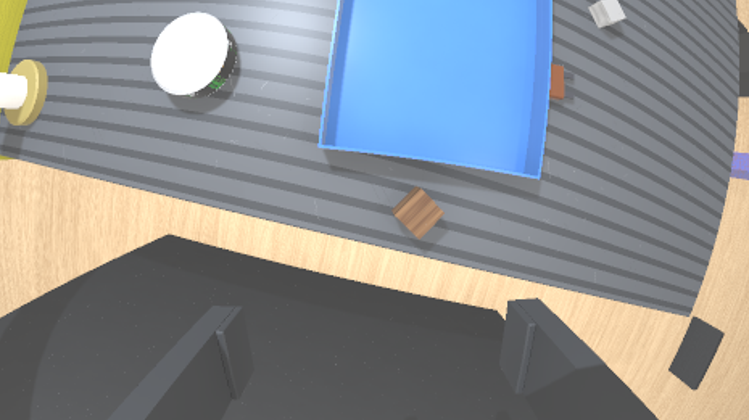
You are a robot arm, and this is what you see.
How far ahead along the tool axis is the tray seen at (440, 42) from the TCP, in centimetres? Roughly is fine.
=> It's 25 centimetres.
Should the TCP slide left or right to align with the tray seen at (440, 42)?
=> Easy: right.
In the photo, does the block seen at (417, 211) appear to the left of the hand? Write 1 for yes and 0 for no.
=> 0
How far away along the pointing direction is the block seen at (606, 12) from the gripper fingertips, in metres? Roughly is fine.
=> That'd be 0.23 metres.
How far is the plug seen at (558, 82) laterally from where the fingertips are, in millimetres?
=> Approximately 189 millimetres right.
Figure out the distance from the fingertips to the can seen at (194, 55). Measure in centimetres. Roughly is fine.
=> That's about 31 centimetres.
